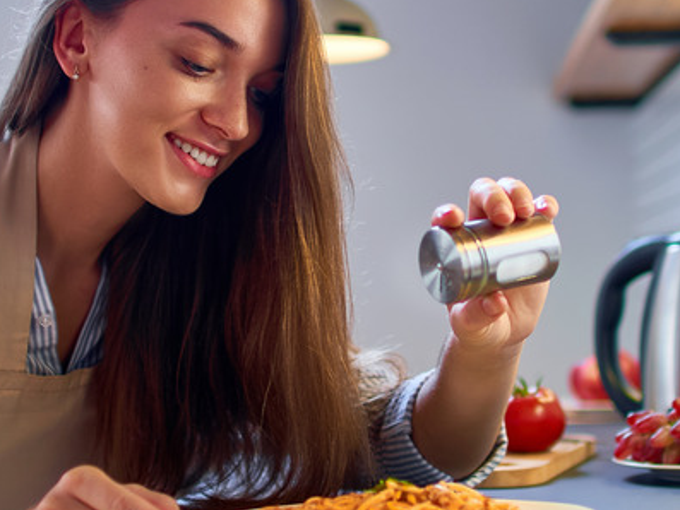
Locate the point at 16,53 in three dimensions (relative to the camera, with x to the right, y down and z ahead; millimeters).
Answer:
(-387, -241, 1315)

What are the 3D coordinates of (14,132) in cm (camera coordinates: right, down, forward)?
(-38, -14, 128)

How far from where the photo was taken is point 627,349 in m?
2.89

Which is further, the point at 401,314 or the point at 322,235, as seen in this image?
the point at 401,314

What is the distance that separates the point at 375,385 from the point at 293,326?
0.56 ft

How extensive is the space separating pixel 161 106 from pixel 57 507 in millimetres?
501

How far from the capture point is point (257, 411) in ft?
4.10

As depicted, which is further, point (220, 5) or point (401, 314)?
point (401, 314)

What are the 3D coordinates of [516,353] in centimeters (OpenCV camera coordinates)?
(19, 11, 119)

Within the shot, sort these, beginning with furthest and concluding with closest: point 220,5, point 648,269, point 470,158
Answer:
point 470,158, point 648,269, point 220,5

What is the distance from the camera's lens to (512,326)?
116cm

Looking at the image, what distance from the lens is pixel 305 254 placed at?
126 cm

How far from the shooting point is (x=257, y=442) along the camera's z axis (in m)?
1.25

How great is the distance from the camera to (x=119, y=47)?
1164 millimetres

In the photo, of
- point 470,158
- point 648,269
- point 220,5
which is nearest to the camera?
point 220,5

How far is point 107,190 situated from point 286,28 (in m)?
0.27

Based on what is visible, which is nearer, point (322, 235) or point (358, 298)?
point (322, 235)

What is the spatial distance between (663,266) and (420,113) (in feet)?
5.23

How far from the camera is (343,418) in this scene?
120 cm

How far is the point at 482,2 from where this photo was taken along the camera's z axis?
3.05 meters

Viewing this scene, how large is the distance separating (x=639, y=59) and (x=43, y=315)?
1.53 m

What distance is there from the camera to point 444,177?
3065mm

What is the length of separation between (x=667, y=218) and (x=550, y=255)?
5.40 ft
